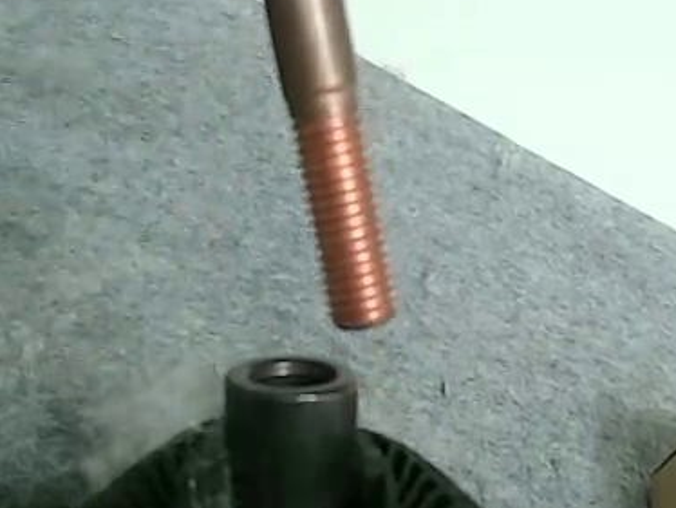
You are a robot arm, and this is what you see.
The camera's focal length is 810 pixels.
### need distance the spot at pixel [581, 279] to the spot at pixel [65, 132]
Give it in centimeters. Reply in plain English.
~23.5cm

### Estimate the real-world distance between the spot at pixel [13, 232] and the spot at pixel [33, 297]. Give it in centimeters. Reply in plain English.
It's about 3.3cm.

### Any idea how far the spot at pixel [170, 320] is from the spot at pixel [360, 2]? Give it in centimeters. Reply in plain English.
approx 27.0cm

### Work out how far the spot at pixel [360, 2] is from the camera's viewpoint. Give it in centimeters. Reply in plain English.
Roughly 47.5cm from the viewpoint.

